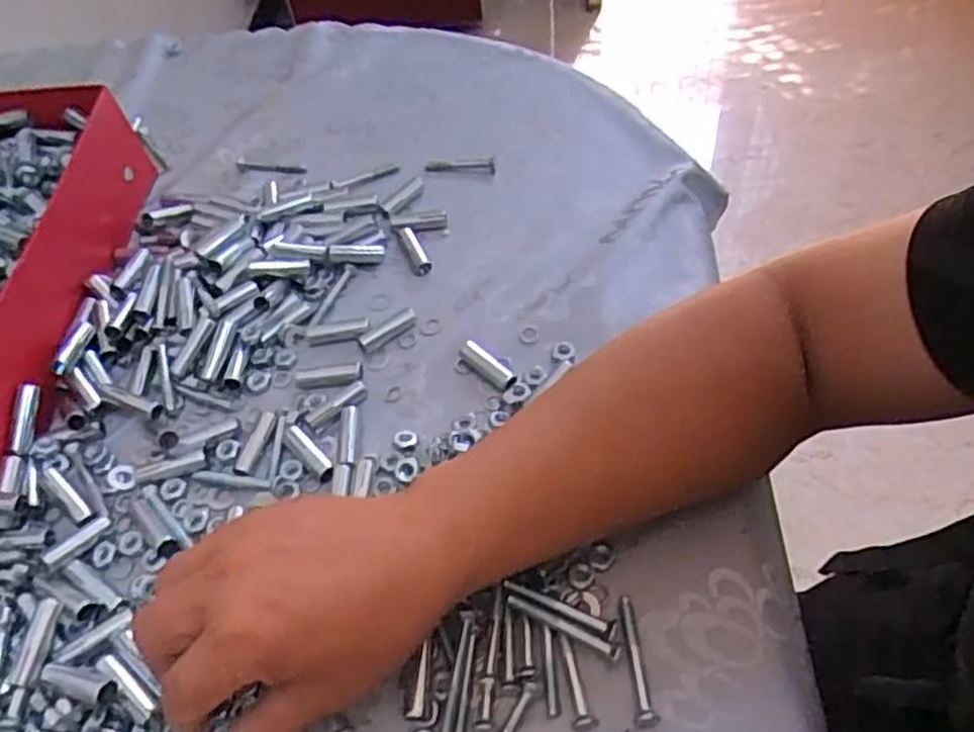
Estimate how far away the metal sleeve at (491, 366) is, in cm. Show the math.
Opposite edges: (461, 346), (511, 386)
Real size ≈ 3.8 cm
Size in pixels = sqrt((511 - 461)^2 + (386 - 346)^2) = 64 px
Focal length ≈ 750 px
Depth = focal length * real size / size in pixels = 750 * 3.8 / 64 = 44.5 cm
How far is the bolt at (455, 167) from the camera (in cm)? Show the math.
Opposite edges: (424, 166), (495, 166)
Real size ≈ 5.4 cm
Size in pixels = 495 - 424 = 71 px
Depth = focal length * real size / size in pixels = 750 * 5.4 / 71 = 57.0 cm
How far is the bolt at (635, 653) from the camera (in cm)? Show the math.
Opposite edges: (628, 597), (647, 728)
Real size ≈ 6.0 cm
Size in pixels = sqrt((647 - 628)^2 + (728 - 597)^2) = 132 px
Depth = focal length * real size / size in pixels = 750 * 6.0 / 132 = 34.1 cm
